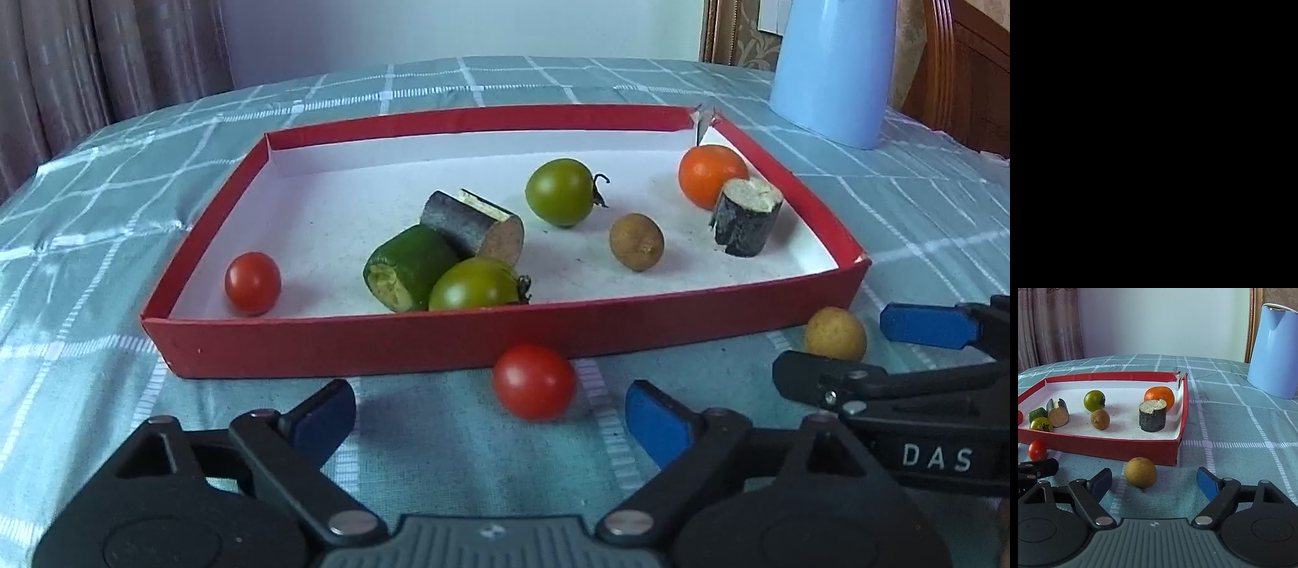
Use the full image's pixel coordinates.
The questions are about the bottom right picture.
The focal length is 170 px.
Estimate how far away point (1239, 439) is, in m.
0.20
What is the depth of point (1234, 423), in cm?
23.1
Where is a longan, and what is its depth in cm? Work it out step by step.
Pixel: (1140, 472)
Edge pixels: (1124, 469), (1157, 475)
Size in pixels = √((1157 - 1124)² + (475 - 469)²) = 34 px
Physical size ≈ 2.9 cm
Distance = focal length × physical size / size in pixels = 170 × 2.9 / 34 = 14.5 cm
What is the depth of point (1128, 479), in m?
0.14
